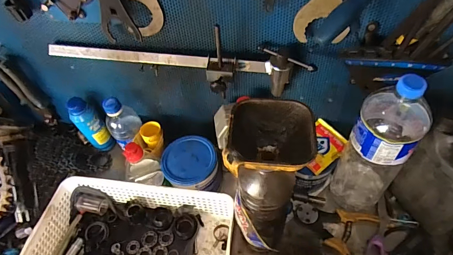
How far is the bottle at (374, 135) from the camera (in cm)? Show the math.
Endpoints: (423, 77), (334, 206)
Real span ≈ 24.7 cm
Span in pixels = √((423 − 334)² + (206 − 77)²) = 157 px
Focal length ≈ 320 px
Distance = focal length × real span ÷ span in pixels = 320 × 24.7 ÷ 157 = 50.3 cm
